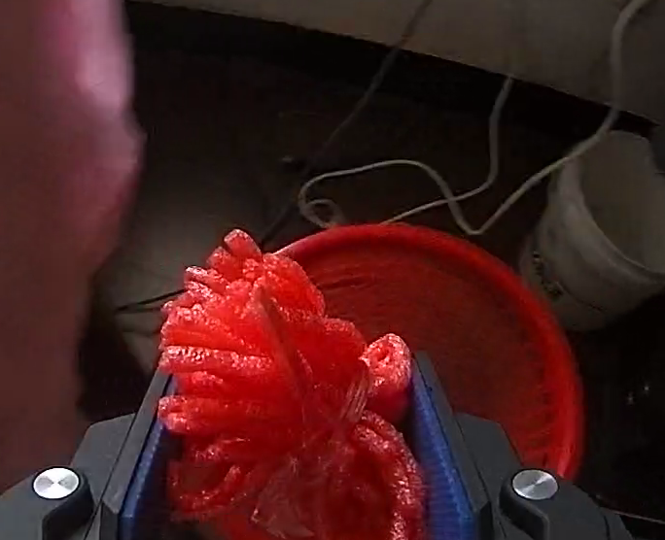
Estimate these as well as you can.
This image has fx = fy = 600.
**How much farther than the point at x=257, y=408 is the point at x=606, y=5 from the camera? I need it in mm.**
792 mm

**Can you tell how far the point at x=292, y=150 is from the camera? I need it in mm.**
1088 mm

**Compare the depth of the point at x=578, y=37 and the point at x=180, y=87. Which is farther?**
The point at x=180, y=87

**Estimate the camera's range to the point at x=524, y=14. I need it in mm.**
947 mm

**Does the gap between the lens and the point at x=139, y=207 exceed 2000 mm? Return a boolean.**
False

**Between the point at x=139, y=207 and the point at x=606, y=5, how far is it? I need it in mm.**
890 mm

